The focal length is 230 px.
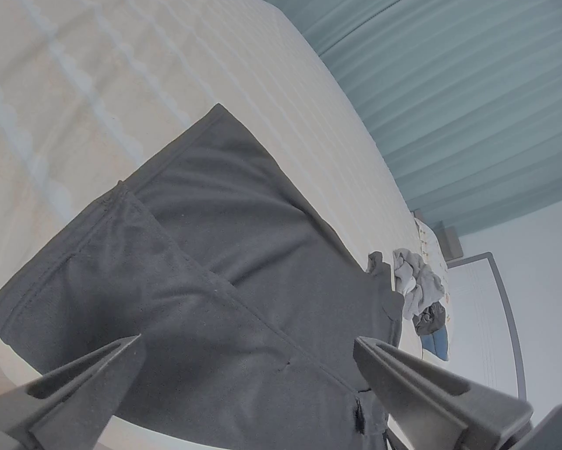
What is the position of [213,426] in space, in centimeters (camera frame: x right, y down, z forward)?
(-4.8, 15.8, 13.5)

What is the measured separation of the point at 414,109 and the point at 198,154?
1.645 meters

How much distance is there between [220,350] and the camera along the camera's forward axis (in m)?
0.161

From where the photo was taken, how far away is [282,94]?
444mm

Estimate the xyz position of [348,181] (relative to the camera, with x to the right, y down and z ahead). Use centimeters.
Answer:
(16.6, -10.6, 55.3)

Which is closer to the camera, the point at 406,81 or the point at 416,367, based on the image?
the point at 416,367

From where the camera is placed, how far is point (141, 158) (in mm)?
170

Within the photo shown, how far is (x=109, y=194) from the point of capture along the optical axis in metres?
0.138

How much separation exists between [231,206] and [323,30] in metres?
1.608

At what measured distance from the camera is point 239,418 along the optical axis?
153mm

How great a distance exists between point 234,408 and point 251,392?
0.022m

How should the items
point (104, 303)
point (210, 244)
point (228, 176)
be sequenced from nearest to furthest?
point (104, 303), point (210, 244), point (228, 176)

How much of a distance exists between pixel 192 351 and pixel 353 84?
166.7 cm

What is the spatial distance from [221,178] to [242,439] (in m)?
0.252

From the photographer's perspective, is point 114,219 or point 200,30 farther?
point 200,30

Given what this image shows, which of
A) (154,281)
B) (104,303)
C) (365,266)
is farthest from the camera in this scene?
(365,266)

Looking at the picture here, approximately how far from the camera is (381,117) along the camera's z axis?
1431 millimetres

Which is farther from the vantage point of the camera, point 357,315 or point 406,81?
point 406,81

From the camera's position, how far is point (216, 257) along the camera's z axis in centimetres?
19.1

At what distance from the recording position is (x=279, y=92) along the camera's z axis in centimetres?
43.7

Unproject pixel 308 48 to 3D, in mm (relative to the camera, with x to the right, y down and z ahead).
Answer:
(151, -823, 919)

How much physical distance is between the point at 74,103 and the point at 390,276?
656 mm

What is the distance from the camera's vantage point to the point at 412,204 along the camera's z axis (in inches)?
69.16
